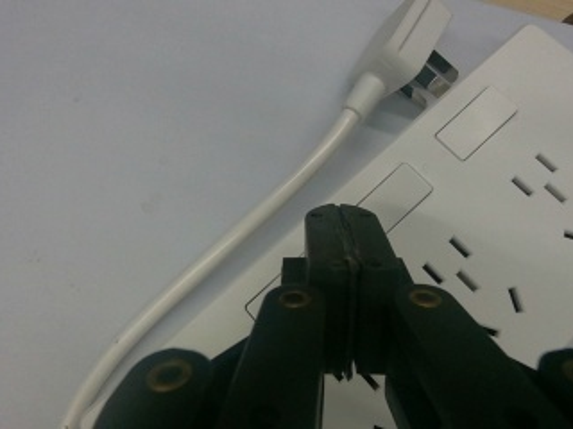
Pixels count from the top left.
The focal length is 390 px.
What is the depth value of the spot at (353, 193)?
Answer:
about 133 mm
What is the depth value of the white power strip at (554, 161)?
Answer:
about 128 mm
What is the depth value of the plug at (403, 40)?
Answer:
about 134 mm
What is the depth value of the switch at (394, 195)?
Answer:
about 130 mm
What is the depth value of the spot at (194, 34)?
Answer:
about 184 mm
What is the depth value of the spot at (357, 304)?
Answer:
about 77 mm
